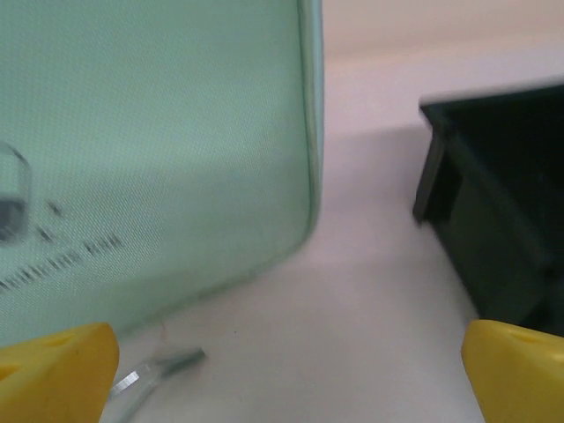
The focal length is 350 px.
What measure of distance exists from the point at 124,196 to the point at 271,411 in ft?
0.429

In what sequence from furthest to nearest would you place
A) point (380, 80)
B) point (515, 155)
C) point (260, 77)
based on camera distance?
point (380, 80), point (515, 155), point (260, 77)

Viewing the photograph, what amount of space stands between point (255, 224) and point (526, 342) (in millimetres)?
134

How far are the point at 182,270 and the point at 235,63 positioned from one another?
10.8 cm

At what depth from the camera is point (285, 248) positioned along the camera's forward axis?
0.221m

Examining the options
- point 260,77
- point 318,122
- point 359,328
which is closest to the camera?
point 260,77

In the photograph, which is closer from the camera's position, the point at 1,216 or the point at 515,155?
the point at 1,216

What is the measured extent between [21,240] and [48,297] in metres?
0.035

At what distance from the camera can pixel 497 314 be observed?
0.562 ft

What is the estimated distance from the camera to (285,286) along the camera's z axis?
0.225 meters

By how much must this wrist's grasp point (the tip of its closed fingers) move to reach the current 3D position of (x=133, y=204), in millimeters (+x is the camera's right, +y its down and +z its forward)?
(-65, -37, 53)

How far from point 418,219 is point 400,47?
0.263 meters

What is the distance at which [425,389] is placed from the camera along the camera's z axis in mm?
178

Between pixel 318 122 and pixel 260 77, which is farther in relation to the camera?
pixel 318 122

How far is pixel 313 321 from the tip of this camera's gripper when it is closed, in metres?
0.120

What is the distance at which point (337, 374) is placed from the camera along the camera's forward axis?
18.8 centimetres

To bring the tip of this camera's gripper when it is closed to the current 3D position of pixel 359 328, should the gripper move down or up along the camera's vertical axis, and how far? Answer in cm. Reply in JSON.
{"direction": "down", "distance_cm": 3.4}

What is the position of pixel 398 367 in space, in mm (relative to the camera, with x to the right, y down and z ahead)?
(63, 85, 186)

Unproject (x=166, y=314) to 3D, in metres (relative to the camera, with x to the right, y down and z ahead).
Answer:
(-0.071, 0.064, 0.213)

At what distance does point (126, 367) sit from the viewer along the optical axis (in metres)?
0.200

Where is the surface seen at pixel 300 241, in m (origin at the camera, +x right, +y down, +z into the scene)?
(0.011, 0.020, 0.226)

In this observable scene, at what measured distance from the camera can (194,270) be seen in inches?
7.42

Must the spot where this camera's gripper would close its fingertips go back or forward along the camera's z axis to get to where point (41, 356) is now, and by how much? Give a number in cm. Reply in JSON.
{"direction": "back", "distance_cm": 2.1}

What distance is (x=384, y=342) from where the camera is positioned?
0.196 metres

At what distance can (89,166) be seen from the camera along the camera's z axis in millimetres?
129

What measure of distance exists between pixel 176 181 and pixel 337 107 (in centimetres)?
24.3

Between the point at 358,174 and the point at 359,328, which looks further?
the point at 358,174
